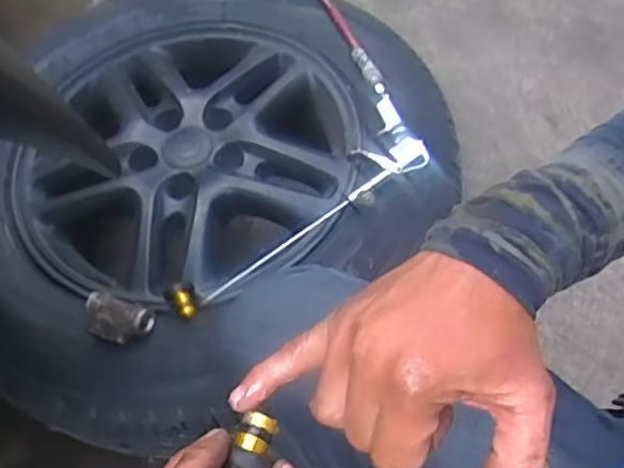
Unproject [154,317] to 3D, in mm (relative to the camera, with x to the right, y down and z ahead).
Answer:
(-171, 90, 713)

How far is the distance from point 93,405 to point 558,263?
0.52 m

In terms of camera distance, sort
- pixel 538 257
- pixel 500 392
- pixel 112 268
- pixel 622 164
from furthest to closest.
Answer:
pixel 112 268 → pixel 622 164 → pixel 538 257 → pixel 500 392

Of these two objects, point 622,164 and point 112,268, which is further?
point 112,268

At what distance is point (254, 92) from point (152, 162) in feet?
0.56

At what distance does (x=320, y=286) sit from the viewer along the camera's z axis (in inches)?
22.21

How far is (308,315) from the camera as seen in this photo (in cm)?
52.6

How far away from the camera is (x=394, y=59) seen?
854 millimetres

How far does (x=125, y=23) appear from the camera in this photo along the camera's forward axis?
0.97 metres

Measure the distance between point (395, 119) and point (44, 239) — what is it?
449 mm

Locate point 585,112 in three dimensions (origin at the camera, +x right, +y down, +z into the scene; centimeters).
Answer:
(46.6, -20.8, 105.6)

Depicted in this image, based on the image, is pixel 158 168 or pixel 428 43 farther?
pixel 428 43

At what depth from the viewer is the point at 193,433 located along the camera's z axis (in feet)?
2.23

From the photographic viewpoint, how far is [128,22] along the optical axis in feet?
3.18

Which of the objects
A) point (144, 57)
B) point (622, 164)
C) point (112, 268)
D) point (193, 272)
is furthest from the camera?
point (112, 268)

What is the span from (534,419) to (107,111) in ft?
2.62

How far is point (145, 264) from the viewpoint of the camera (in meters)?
0.77

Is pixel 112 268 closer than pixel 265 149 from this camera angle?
No

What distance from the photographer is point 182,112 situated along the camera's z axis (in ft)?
2.83

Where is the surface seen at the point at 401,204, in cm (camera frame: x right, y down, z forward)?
(10.3, -3.4, 72.5)

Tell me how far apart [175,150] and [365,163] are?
0.814 feet

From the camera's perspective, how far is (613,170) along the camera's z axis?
351 millimetres

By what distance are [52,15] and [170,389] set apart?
3.434 ft
